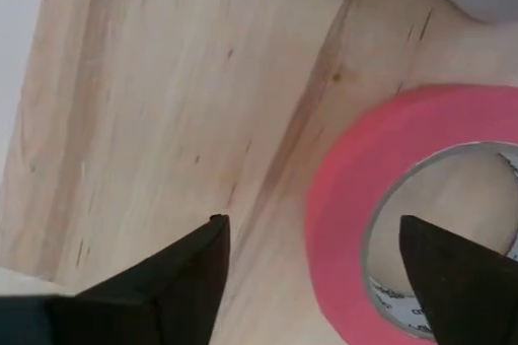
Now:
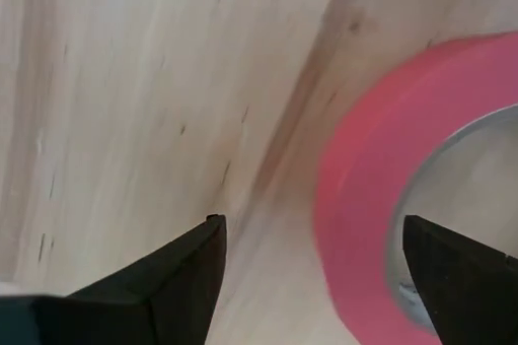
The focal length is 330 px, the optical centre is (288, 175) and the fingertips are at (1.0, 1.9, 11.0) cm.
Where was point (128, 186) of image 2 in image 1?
[152, 204]
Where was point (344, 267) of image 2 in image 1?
[325, 272]
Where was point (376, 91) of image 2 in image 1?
[354, 129]
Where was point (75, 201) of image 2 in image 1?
[109, 216]
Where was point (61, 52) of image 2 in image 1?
[103, 101]
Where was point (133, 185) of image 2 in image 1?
[156, 203]
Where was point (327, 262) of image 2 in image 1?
[312, 268]
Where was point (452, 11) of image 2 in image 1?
[416, 67]
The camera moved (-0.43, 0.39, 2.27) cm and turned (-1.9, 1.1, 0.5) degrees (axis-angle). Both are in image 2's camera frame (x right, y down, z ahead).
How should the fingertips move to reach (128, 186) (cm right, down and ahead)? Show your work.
Match in image 1: (152, 204)
Lens distortion: small
With the camera's turn undone = (152, 204) rotated by (1.9, -1.1, -0.5) degrees = (145, 194)
Parallax in x = 145 − 128 = 17 px
Pixels from centre = 145 − 288 = -143 px
Depth = (focal length × move right − pixels from centre × move ahead) / parallax = (330 × (-0.43) − (-143) × 2.27) / 17 = (-141.9 − (-324.61)) / 17 = 182.71 / 17 = 10.7 cm
Right of the camera = (x − centre x) × depth / focal length = (128 − 288) × 10.7 / 330 = -5.2 cm
Down from the camera = (y − centre y) × depth / focal length = (186 − 175) × 10.7 / 330 = 0.4 cm
Offset = (right, down, depth) − fingertips = (-5.2, 0.4, 10.7) − (1.0, 1.9, 11.0) = (-6.2, -1.5, -0.3) cm
Between the fingers? no
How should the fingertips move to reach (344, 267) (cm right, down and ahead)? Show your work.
Match in image 1: (325, 272)
Lens distortion: small
With the camera's turn undone = (325, 272) rotated by (1.9, -1.1, -0.5) degrees = (319, 260)
Parallax in x = 319 − 344 = -25 px
Pixels from centre = 319 − 288 = 31 px
Depth = (focal length × move right − pixels from centre × move ahead) / parallax = (330 × (-0.43) − 31 × 2.27) / (-25) = (-141.9 − 70.37) / (-25) = -212.27 / (-25) = 8.5 cm
Right of the camera = (x − centre x) × depth / focal length = (344 − 288) × 8.5 / 330 = 1.4 cm
Down from the camera = (y − centre y) × depth / focal length = (267 − 175) × 8.5 / 330 = 2.4 cm
Offset = (right, down, depth) − fingertips = (1.4, 2.4, 8.5) − (1.0, 1.9, 11.0) = (0.4, 0.5, -2.5) cm
Between the fingers? yes
